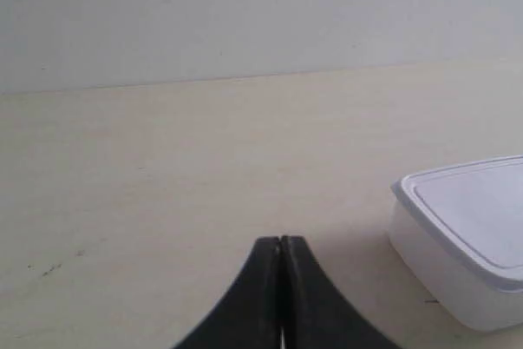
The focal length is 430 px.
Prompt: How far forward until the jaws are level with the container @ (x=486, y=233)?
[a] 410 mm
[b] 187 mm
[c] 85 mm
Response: [b]

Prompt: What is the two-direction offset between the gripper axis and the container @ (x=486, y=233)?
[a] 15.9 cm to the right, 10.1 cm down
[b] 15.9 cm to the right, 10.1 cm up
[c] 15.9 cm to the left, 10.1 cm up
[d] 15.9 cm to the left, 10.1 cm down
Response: [a]

